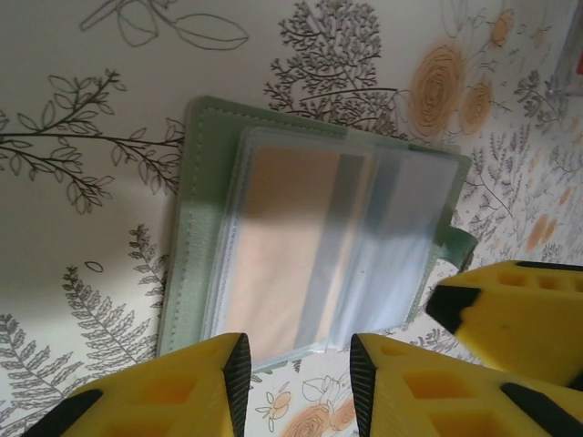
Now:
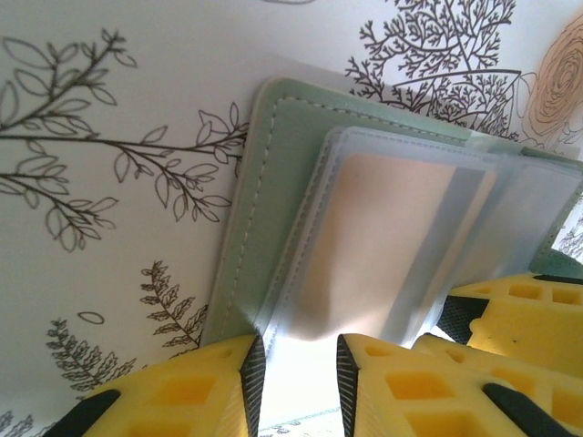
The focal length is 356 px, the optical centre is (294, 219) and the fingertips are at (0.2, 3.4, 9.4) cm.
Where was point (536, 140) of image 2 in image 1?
[423, 139]
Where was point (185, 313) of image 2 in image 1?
[161, 268]
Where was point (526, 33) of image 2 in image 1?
[394, 63]
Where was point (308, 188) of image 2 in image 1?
[233, 171]
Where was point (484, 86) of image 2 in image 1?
[370, 100]
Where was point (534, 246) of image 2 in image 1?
[434, 225]
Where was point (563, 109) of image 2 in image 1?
[439, 116]
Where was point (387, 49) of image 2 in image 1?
[292, 76]
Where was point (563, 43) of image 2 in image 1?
[425, 69]
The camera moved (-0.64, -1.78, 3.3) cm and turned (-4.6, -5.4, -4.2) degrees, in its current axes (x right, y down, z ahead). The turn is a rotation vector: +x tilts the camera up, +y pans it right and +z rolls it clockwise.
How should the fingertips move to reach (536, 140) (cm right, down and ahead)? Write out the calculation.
Match in image 1: (423, 139)
Lens distortion: small
Corrected for the turn = (423, 139) rotated by (4.6, 5.4, 4.2) degrees = (473, 116)
Disparity in x = 473 - 536 = -63 px
Pixels from centre = 473 - 294 = 179 px
Depth = (focal length * move right - pixels from centre * move ahead) / disparity = (356 * (-0.64) - 179 * 3.3) / (-63) = (-227.84 - 590.7) / (-63) = -818.54 / (-63) = 13.0 cm
Right of the camera: about 9.0 cm
Down from the camera: about -2.9 cm
From the fingertips = (right, down, depth) - fingertips = (9.0, -2.9, 13.0) - (0.2, 3.4, 9.4) = (8.8, -6.3, 3.6) cm
Between the fingers? no
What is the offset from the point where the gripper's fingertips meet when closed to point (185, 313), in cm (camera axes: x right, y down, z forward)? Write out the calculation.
Match in image 1: (161, 268)
Lens distortion: small
Corrected for the turn = (161, 268) rotated by (4.6, 5.4, 4.2) degrees = (197, 230)
Disparity in y = 230 - 313 = -83 px
Pixels from centre = 230 - 219 = 11 px
Depth = (focal length * move down - pixels from centre * move ahead) / disparity = (356 * (-1.78) - 11 * 3.3) / (-83) = (-633.68 - 36.3) / (-83) = -669.98 / (-83) = 8.1 cm
Right of the camera = (x - centre x) * depth / focal length = (185 - 294) * 8.1 / 356 = -2.5 cm
Down from the camera = (y - centre y) * depth / focal length = (313 - 219) * 8.1 / 356 = 2.1 cm
From the fingertips = (right, down, depth) - fingertips = (-2.5, 2.1, 8.1) - (0.2, 3.4, 9.4) = (-2.7, -1.3, -1.3) cm
Between the fingers? maybe
